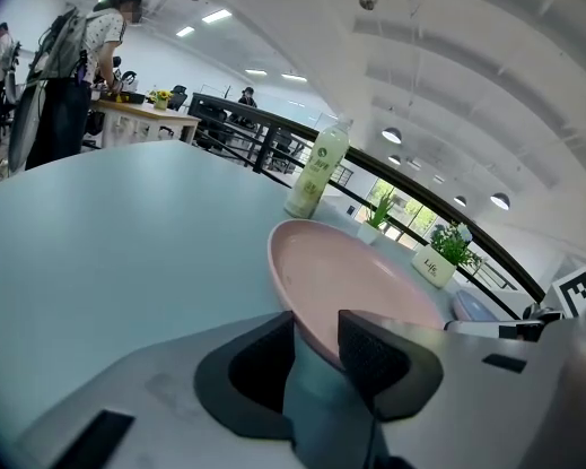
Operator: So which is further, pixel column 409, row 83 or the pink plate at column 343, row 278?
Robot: pixel column 409, row 83
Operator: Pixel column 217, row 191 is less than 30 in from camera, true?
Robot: yes
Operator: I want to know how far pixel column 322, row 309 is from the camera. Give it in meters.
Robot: 0.144 m
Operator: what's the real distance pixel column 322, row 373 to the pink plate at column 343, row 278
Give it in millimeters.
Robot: 103 mm
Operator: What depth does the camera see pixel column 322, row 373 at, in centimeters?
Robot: 11.0 cm
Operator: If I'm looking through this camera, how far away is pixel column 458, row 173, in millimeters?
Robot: 3852 mm
